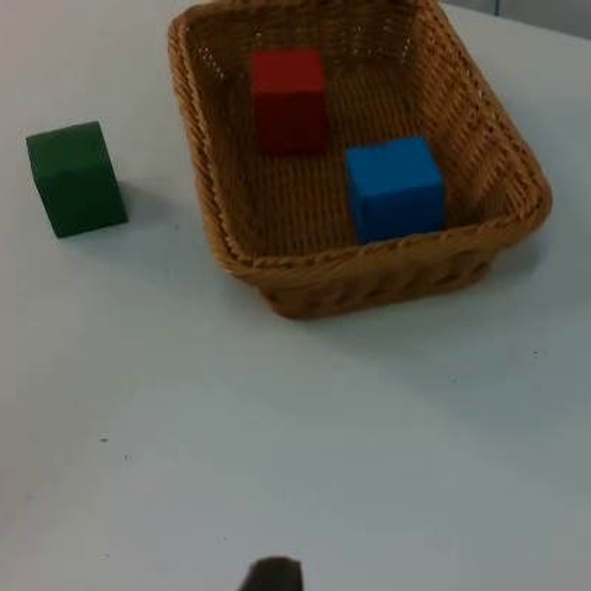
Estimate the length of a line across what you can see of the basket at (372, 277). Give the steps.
Real size ≈ 19.7 cm
Opposite edges: (194, 175), (503, 108)
Size in pixels = sqrt((503 - 194)^2 + (175 - 108)^2) = 316 px
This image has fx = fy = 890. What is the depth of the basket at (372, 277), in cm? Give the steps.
Distance = focal length * real size / size in pixels = 890 * 19.7 / 316 = 55.5 cm
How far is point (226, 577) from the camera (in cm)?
42.9
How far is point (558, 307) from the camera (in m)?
0.536
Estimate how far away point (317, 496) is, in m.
0.456
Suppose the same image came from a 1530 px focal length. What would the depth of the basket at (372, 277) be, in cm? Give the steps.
Distance = focal length * real size / size in pixels = 1530 * 19.7 / 316 = 95.4 cm
